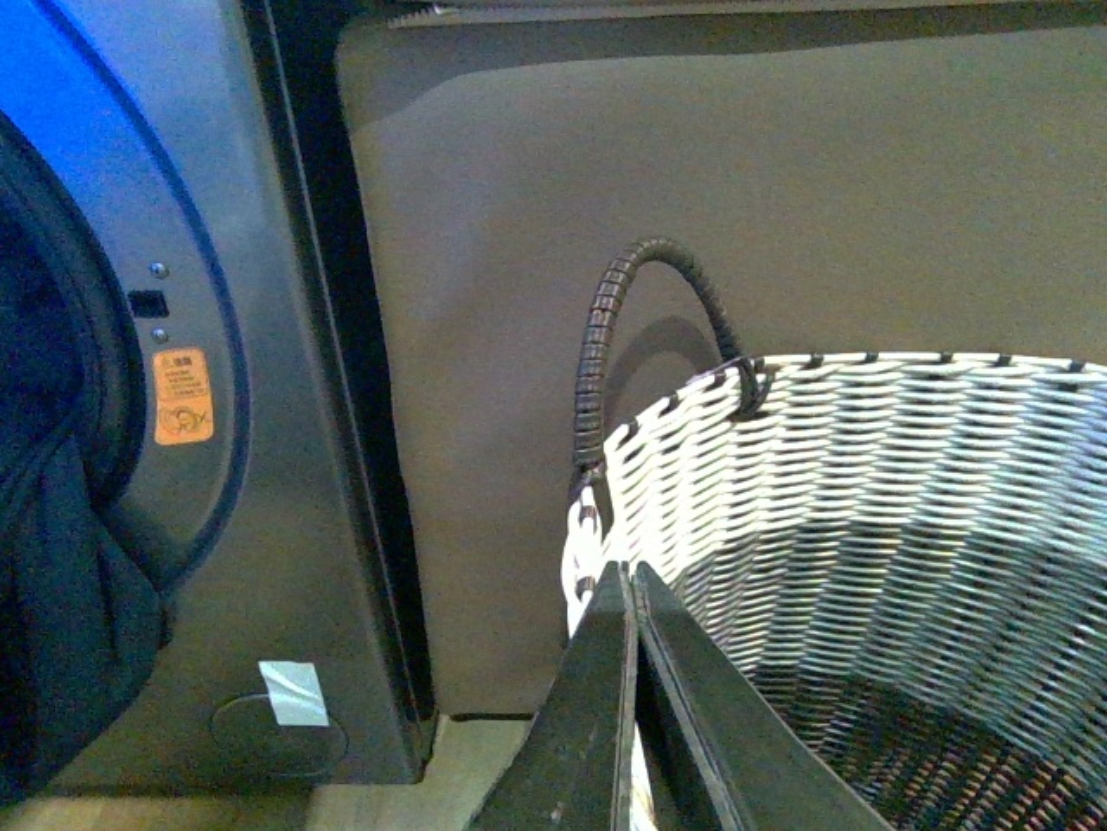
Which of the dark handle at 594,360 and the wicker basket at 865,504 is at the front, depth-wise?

Going with the dark handle.

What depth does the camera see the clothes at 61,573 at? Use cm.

Roughly 42.7 centimetres.

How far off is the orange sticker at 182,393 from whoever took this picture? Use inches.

16.1 inches.

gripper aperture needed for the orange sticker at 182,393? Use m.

0.036 metres wide.

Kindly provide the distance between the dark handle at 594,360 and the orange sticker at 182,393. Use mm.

My estimate is 274 millimetres.

